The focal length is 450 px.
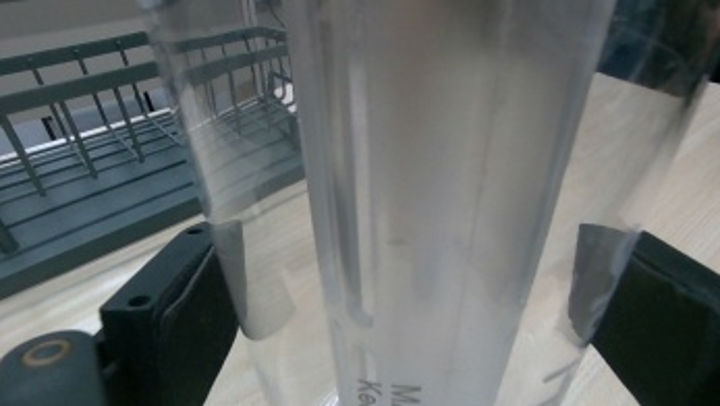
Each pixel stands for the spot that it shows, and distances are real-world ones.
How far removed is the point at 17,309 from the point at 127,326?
24.7 centimetres

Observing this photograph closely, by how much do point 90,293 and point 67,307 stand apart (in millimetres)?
13

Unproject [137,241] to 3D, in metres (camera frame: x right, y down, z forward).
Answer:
(-0.145, 0.025, 0.296)

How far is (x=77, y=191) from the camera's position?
0.992 ft

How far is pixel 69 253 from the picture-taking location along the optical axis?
0.895 feet

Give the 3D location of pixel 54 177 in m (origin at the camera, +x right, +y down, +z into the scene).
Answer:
(-0.207, -0.017, 0.309)

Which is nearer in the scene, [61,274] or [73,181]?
[61,274]

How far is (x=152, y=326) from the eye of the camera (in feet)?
0.215

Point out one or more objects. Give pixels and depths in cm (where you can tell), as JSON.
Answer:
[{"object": "cup", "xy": [430, 168]}, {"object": "basket", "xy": [57, 168], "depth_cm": 31.7}]

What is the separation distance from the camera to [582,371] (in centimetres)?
19.8

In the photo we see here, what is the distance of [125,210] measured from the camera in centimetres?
29.9

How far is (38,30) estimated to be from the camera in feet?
4.217

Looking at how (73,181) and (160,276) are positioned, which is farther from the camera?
(73,181)

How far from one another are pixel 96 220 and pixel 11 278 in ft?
0.177

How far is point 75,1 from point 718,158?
1552mm

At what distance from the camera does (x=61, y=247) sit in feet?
0.892

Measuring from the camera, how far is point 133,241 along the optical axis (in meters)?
0.294
